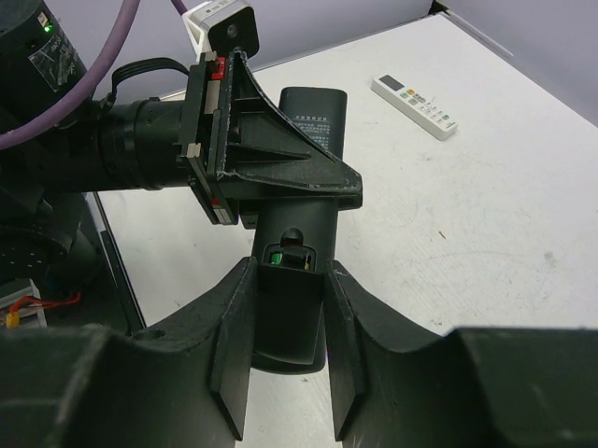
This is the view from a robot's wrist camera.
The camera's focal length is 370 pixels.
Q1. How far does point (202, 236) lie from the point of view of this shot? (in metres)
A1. 0.432 metres

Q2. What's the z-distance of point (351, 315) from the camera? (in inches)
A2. 3.6 inches

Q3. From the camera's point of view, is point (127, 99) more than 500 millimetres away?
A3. yes

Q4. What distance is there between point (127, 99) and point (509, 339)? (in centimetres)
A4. 66.3 centimetres

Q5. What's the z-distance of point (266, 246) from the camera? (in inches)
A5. 7.5 inches

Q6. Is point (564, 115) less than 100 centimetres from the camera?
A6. yes

